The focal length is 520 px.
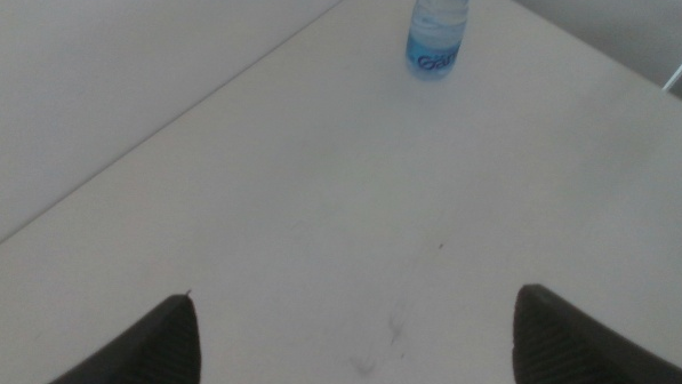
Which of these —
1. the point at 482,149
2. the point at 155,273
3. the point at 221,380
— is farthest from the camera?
the point at 482,149

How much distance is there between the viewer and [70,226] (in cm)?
57.6

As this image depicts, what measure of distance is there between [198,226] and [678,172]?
552 millimetres

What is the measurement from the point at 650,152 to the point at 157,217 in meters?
0.577

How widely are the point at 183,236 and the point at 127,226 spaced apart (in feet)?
0.212

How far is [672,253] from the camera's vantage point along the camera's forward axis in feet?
1.814

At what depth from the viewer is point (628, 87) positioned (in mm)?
660

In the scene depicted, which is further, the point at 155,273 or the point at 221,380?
the point at 155,273

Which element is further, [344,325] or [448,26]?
[448,26]

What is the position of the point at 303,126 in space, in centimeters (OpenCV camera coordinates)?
(-4.7, -8.2, 64.7)

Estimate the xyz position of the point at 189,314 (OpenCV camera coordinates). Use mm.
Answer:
(-33, 27, 112)

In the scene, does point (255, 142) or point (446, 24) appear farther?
point (255, 142)

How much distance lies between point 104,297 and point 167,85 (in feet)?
0.814

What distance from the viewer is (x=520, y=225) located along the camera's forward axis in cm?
56.5

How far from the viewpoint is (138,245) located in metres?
0.566

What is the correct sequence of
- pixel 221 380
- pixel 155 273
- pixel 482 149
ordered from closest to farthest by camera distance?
pixel 221 380
pixel 155 273
pixel 482 149

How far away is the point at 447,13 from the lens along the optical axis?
0.566 m

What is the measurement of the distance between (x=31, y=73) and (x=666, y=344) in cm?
65.0

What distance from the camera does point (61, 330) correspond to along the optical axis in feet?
1.693

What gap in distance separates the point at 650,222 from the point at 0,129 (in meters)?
0.665

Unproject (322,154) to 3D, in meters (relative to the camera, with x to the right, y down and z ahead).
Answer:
(-0.022, -0.045, 0.625)

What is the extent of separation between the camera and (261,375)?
0.492 meters

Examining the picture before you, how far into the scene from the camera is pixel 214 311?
0.526m
